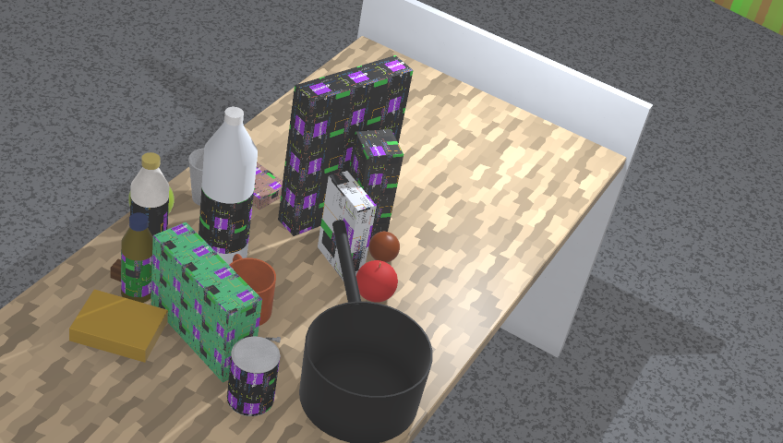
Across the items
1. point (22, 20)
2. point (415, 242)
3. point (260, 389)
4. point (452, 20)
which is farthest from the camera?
point (22, 20)

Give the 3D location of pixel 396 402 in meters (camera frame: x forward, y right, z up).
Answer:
(1.765, 0.008, -0.273)

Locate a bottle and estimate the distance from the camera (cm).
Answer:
(137,259), 189.8 cm

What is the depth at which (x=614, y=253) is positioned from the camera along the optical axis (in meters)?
3.25

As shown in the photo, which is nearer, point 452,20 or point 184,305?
point 184,305

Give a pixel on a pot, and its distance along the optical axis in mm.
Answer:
[363,365], 1934 mm

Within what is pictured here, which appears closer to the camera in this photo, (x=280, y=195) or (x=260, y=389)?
(x=260, y=389)

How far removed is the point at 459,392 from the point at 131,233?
1130mm

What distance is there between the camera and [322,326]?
1.87 metres

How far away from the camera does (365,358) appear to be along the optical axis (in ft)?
6.38

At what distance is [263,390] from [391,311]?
0.25 m

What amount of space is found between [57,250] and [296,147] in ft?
3.68

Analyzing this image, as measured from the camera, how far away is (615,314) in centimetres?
306.0

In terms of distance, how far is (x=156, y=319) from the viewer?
190.2 centimetres

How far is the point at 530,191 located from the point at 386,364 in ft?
1.93

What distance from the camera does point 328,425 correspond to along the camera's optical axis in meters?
1.81

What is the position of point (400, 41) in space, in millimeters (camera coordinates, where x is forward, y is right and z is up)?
(2653, 20, 406)

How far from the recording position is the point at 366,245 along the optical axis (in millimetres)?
2043

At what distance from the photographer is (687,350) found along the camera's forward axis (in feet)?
9.85
